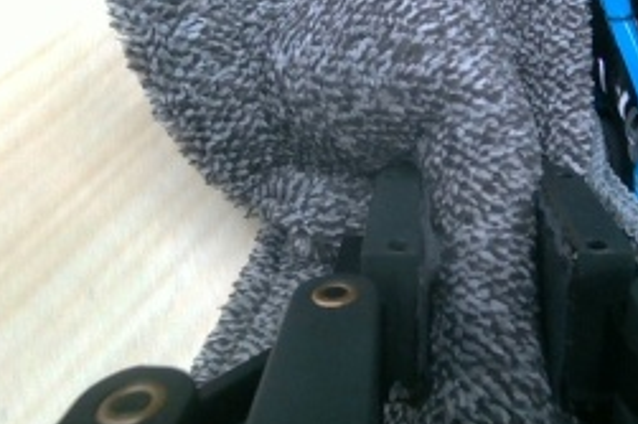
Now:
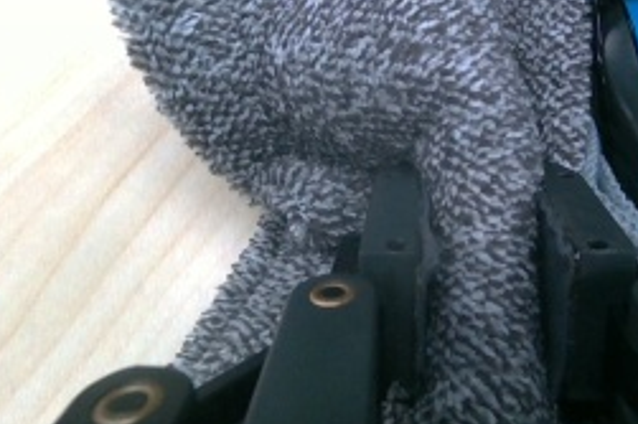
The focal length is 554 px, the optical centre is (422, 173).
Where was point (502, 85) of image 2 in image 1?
moved
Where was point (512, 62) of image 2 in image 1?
moved
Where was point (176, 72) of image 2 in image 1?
moved
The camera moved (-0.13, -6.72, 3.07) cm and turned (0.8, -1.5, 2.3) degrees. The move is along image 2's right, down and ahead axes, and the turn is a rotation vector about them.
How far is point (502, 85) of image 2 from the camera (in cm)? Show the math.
Same point in image 1: it moved, so can't triangulate
Depth by eye ≈ 8.2 cm
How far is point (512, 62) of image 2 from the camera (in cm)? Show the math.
Same point in image 1: it moved, so can't triangulate
Depth by eye ≈ 8.8 cm
